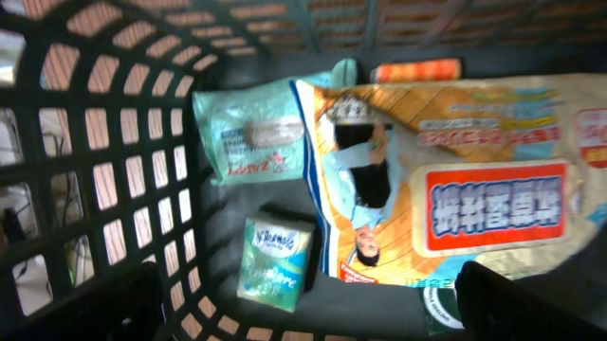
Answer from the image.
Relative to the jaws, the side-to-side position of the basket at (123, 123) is 11.2 cm left.
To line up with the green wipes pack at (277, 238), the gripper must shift left.
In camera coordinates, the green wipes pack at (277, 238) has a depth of 23.8 cm.
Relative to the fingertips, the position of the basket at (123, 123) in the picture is higher.
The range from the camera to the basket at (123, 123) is 18.9 cm.
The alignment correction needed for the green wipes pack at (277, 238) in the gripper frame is 2.1 cm left and 7.9 cm down.
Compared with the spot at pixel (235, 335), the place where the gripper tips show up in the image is higher.
